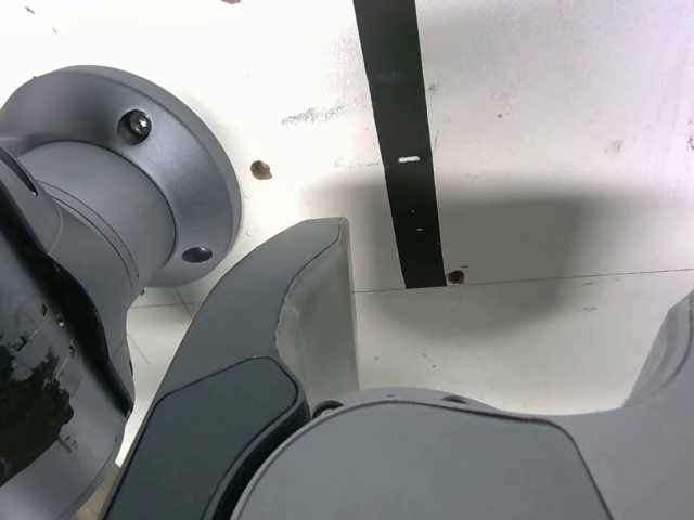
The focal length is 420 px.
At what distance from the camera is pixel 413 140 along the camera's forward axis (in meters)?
0.166

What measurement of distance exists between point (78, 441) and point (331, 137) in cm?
13.4

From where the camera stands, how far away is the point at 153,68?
0.528ft

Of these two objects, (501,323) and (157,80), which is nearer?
(157,80)

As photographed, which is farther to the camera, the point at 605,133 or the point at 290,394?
the point at 605,133

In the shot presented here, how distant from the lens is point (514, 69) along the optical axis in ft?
0.479

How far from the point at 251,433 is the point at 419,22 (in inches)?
5.40

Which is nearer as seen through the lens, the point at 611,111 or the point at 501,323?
the point at 611,111

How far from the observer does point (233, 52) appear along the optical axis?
15.4cm

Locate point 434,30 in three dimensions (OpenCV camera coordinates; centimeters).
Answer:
(3.1, -7.8, 14.2)

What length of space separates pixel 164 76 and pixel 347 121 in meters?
0.073

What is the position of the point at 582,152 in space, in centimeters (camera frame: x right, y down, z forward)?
(9.1, -4.1, 16.0)

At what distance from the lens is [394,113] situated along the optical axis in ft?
0.525

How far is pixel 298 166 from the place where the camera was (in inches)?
7.03

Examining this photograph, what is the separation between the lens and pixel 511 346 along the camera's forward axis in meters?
0.228

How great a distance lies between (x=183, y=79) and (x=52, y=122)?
0.168 ft

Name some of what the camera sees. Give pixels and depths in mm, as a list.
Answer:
- thin black strip [401,141]: 167 mm
- white table [564,130]: 156 mm

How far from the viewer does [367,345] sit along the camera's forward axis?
0.791ft
